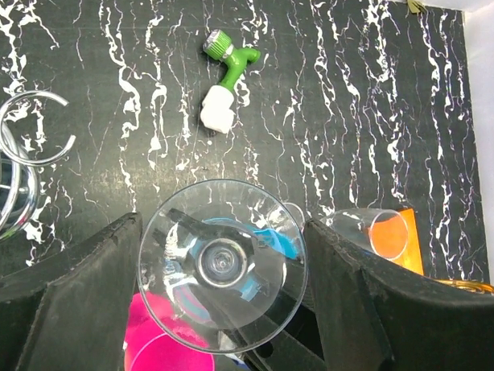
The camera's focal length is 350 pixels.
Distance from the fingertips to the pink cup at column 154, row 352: 0.229 m.
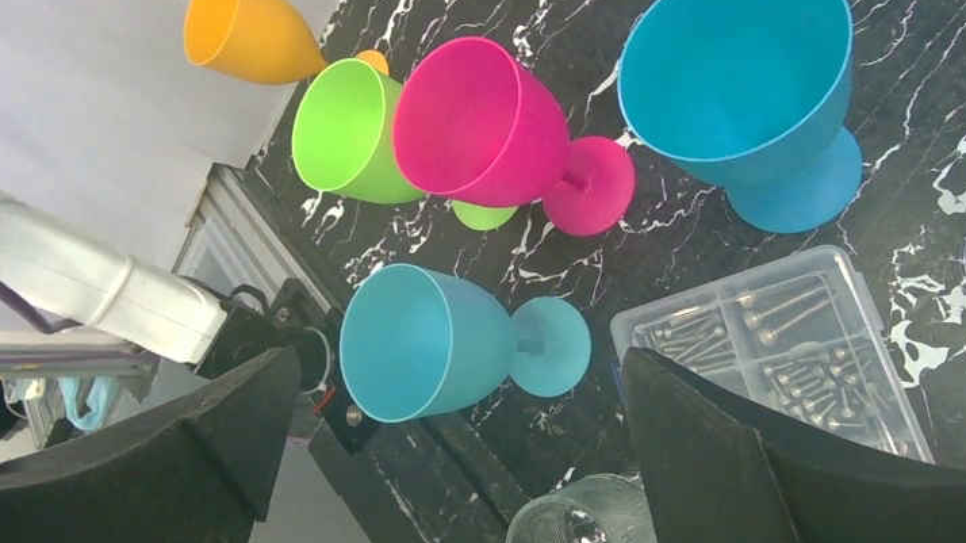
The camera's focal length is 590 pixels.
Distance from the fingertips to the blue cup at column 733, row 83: 0.230 m.
